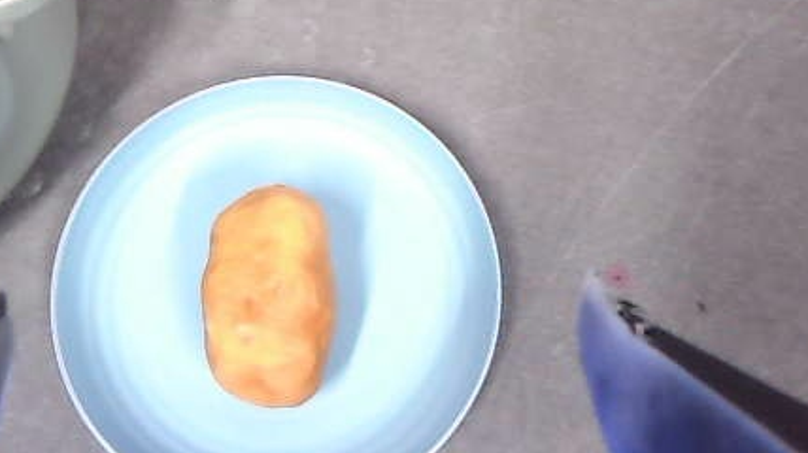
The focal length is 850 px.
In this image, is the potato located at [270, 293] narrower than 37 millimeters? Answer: no
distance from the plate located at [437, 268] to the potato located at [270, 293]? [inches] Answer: 3.6 inches
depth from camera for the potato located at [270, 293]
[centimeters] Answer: 34.3 centimeters
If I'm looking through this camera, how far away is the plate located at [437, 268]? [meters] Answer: 0.395 meters
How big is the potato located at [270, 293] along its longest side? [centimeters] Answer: 9.1 centimeters
